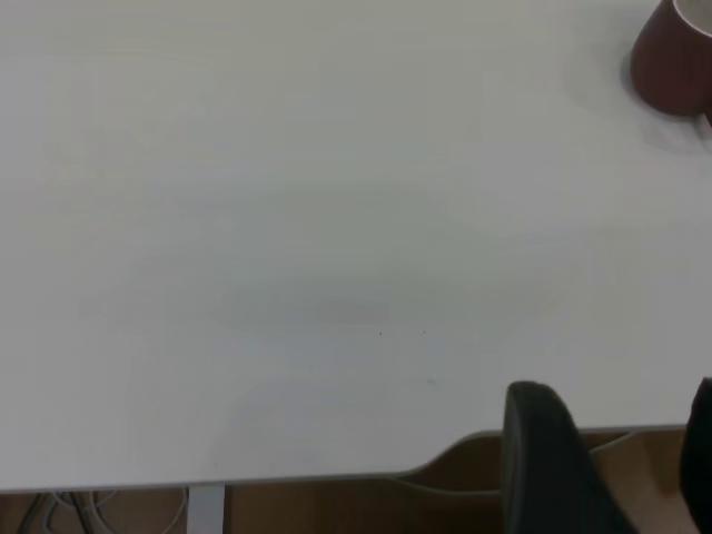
Depth estimate for pixel x=117, y=269, please. Measure in meters. 0.512 m
Distance, pixel x=580, y=81 to pixel x=470, y=431? Measure in meters. 0.326 m
Which sits in front relative to the camera, pixel x=71, y=310 or pixel x=379, y=71? pixel x=71, y=310
